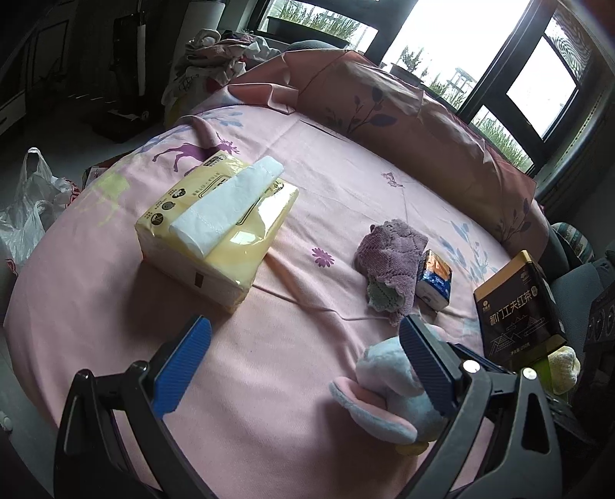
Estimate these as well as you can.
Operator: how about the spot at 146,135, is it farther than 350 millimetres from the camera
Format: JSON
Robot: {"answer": true}
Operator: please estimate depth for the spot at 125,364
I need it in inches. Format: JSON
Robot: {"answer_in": 4.2}
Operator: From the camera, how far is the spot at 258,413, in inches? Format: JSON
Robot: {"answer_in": 5.0}
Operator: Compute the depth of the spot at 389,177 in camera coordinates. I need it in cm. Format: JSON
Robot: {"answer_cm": 43.7}
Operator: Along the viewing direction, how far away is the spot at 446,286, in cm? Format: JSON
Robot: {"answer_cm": 25.5}
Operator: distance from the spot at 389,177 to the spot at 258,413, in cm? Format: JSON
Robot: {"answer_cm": 44.7}
